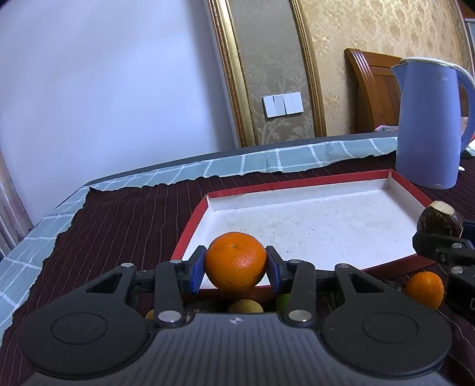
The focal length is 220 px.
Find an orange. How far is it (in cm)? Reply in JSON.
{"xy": [236, 261], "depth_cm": 12.6}
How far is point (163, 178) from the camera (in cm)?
58.1
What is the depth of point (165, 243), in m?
0.310
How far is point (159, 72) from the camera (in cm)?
78.8
